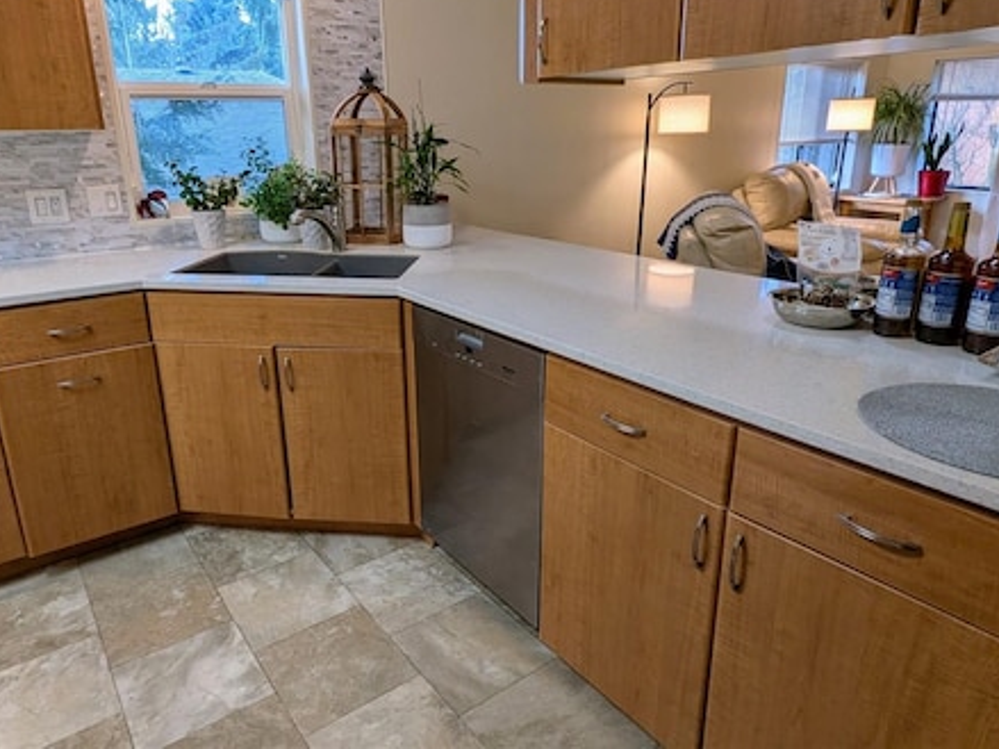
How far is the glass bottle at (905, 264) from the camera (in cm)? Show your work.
Opposite edges: (917, 207), (887, 336)
Actual span ~ 27.9 cm
Span in pixels = sqrt((917 - 887)**2 + (336 - 207)**2) = 132 px
Focal length ~ 660 px
Distance from the camera = focal length * actual span / span in pixels = 660 * 27.9 / 132 = 139.5 cm
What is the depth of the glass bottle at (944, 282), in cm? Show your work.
Opposite edges: (962, 201), (935, 344)
Actual span ~ 29.2 cm
Span in pixels = sqrt((962 - 935)**2 + (344 - 201)**2) = 146 px
Distance from the camera = focal length * actual span / span in pixels = 660 * 29.2 / 146 = 132.0 cm
